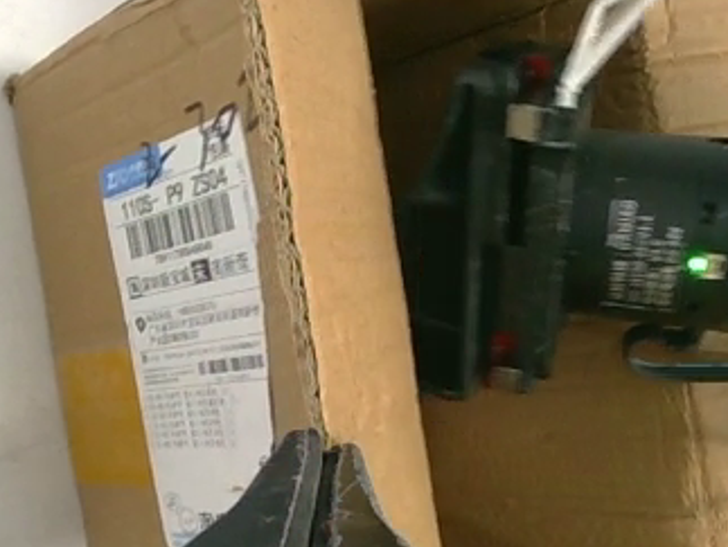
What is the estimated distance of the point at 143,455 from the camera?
284 mm

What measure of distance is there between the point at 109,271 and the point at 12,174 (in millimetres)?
71

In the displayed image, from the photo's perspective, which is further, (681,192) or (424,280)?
(424,280)

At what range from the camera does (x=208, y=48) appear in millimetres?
238

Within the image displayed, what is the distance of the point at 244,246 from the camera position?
230 mm

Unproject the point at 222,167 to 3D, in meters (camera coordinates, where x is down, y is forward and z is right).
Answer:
(-0.027, 0.235, -0.037)

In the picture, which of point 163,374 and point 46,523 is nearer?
point 163,374

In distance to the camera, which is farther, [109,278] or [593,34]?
[109,278]

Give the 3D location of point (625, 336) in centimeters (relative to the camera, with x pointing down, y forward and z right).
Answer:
(2.2, 30.4, 8.8)

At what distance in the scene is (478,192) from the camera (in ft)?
0.816

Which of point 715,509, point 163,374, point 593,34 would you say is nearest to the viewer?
point 593,34

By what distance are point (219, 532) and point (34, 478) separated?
245mm

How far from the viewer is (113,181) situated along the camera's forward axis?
282 mm

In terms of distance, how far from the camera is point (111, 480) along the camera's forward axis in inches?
12.00

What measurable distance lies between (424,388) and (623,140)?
0.094 meters

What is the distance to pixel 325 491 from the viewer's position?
116 mm

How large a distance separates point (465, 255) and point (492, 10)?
0.110 metres

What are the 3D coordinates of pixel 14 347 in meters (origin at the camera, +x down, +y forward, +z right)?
(0.027, 0.319, -0.126)

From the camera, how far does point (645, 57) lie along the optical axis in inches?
12.27

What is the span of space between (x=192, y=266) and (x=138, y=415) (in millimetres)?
63

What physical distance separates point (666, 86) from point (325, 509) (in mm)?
248

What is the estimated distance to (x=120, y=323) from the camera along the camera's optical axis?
0.288 meters

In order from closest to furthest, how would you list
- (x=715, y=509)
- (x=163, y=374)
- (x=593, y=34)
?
1. (x=593, y=34)
2. (x=163, y=374)
3. (x=715, y=509)
